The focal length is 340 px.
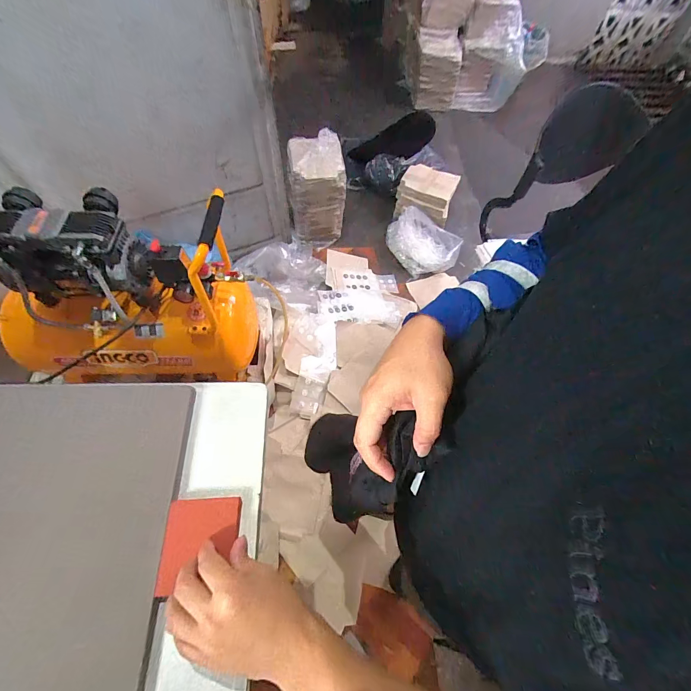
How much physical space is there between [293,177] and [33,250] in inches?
41.80

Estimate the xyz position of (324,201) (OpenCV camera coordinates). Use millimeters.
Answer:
(-103, -698, 1633)

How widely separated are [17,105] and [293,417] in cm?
120.8

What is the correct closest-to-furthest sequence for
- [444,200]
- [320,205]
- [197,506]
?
[197,506], [320,205], [444,200]

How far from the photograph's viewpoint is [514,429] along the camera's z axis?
0.298 meters

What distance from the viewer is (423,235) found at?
5.838 feet

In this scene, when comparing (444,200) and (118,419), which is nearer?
(118,419)

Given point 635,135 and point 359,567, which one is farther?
point 359,567

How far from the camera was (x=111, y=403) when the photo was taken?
1.482ft

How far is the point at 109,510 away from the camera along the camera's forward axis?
0.417 metres

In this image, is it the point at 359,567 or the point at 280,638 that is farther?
the point at 359,567

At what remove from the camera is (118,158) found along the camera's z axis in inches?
43.99

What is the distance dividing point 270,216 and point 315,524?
129.3 centimetres

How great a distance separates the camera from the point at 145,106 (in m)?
0.993

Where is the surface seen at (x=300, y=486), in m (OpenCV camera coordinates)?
(-0.163, 0.512, 1.229)

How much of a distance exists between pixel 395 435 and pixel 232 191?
53.26 inches

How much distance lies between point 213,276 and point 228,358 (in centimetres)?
27.0

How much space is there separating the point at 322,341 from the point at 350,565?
2.743 feet

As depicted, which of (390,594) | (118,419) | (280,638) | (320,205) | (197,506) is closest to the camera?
(280,638)

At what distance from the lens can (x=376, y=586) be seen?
1.113 metres

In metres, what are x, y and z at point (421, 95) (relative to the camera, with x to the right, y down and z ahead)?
(0.531, -1.741, 2.353)

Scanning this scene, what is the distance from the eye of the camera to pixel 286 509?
1.196 metres

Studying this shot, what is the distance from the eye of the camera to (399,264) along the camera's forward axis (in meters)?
1.806
